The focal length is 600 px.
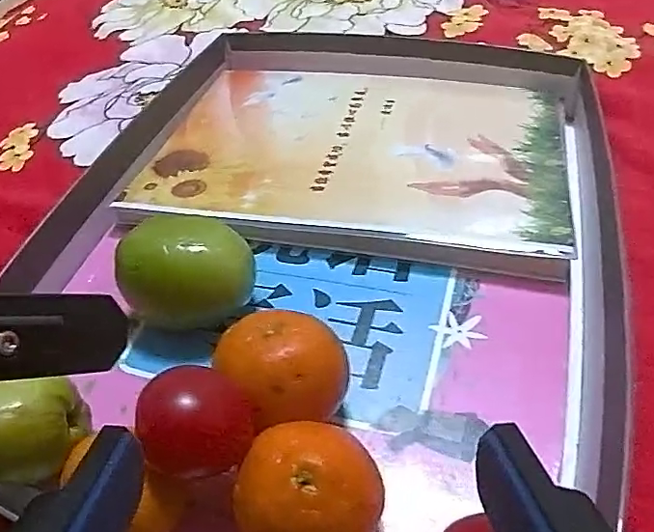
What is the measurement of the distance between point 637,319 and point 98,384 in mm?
205

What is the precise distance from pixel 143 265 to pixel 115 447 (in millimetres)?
113

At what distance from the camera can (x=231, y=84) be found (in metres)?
0.346

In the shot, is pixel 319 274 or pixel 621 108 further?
pixel 621 108

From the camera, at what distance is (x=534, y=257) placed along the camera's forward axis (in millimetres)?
221

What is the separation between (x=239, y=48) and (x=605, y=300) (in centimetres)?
27.1

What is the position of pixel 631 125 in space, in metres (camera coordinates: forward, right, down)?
(0.288, 0.167, -0.078)

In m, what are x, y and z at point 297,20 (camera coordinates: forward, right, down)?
(0.414, -0.021, -0.182)

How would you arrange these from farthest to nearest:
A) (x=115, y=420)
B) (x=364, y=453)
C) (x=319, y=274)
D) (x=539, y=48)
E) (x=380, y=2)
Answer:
(x=380, y=2), (x=539, y=48), (x=319, y=274), (x=115, y=420), (x=364, y=453)

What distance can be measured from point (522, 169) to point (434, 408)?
0.430 feet

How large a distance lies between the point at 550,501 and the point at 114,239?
0.231 metres

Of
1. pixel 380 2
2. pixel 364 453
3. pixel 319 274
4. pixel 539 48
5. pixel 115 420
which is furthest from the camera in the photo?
pixel 380 2

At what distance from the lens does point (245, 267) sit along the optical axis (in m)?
0.210

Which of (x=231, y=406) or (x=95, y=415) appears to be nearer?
(x=231, y=406)

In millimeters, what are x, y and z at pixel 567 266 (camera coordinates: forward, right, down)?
(221, 96, 0)

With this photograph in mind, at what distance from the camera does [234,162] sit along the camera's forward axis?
11.25 inches

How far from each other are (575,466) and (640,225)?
0.404 feet

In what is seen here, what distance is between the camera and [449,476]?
17.3 cm

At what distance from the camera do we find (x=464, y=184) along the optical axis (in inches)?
10.14

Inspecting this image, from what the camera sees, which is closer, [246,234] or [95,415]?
[95,415]

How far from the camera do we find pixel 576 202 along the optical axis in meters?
0.243

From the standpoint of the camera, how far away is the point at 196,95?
337 mm

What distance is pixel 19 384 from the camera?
16.6 cm
